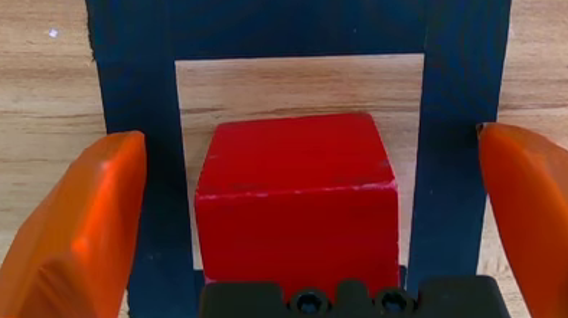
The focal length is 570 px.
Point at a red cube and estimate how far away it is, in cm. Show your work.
Location: (297, 193)
Endpoints: (197, 215), (397, 201)
Span in the image = √((397 - 197)² + (215 - 201)²) = 200 px
Real span ≈ 3.8 cm
Distance = focal length × real span / span in the image = 570 × 3.8 / 200 = 10.8 cm
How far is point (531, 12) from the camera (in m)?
0.137
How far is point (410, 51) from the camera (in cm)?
14.1
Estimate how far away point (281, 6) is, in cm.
13.8
